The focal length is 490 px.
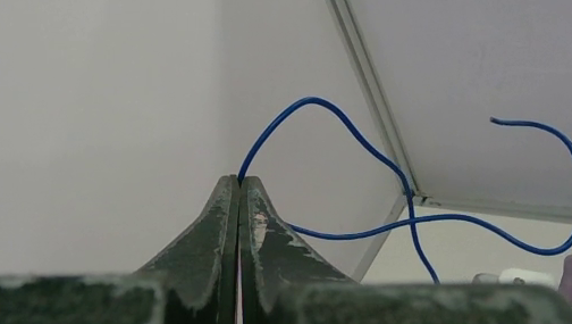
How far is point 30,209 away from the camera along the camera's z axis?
50.0 cm

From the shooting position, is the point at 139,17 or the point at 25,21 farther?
the point at 139,17

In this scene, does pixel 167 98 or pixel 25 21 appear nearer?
pixel 25 21

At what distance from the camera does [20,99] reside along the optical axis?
485mm

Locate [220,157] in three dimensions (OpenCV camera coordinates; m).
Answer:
(-0.094, -0.007, 0.693)

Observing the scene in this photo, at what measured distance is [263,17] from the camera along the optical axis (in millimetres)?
746

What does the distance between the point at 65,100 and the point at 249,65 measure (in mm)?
289

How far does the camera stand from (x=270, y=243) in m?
0.094

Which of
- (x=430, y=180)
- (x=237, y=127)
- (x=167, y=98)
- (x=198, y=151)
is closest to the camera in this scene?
(x=167, y=98)

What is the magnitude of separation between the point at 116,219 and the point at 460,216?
613 millimetres

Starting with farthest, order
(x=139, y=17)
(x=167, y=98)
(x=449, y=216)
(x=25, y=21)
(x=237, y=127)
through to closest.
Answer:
(x=449, y=216) > (x=237, y=127) > (x=167, y=98) > (x=139, y=17) > (x=25, y=21)

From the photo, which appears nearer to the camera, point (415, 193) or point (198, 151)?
point (198, 151)

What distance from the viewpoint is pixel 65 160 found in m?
0.526

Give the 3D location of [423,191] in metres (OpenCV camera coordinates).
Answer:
(0.289, 0.060, 1.072)

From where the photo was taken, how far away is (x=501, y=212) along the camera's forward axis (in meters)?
0.933

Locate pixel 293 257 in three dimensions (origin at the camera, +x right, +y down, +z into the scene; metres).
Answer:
(0.001, 0.016, 0.088)

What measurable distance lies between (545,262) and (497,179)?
0.196 m

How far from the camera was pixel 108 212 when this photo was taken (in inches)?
22.37

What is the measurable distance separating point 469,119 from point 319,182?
0.291m

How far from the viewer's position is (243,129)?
0.724 metres

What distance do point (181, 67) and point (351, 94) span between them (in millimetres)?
387

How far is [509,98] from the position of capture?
82.7cm

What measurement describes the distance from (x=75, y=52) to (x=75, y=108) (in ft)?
0.206
